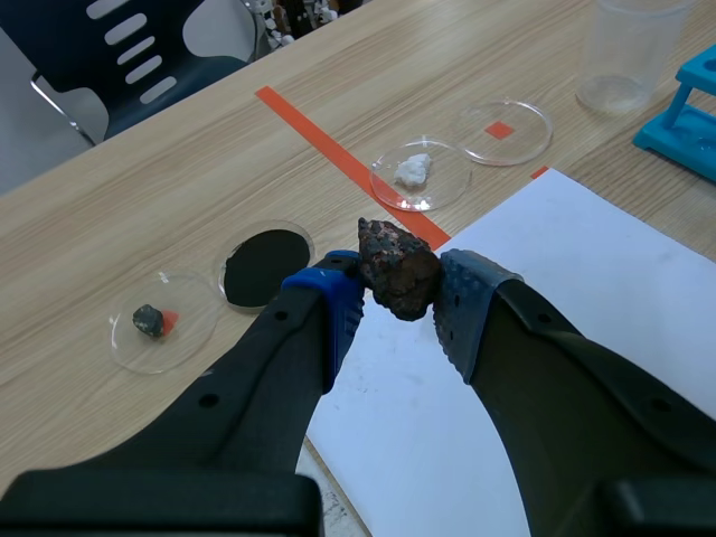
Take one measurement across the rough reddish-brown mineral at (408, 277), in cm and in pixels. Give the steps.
True size: about 2.9 cm
Edge pixels: (360, 251), (436, 293)
Size in the image = sqrt((436 - 360)^2 + (293 - 251)^2) = 87 px
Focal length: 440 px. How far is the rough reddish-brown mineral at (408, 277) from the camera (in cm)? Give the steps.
Depth = focal length * true size / size in the image = 440 * 2.9 / 87 = 14.7 cm
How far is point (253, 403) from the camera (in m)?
0.079
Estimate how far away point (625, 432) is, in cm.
7.2
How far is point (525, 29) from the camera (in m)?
0.511
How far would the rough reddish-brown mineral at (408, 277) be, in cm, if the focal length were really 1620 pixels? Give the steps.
Depth = focal length * true size / size in the image = 1620 * 2.9 / 87 = 54.0 cm
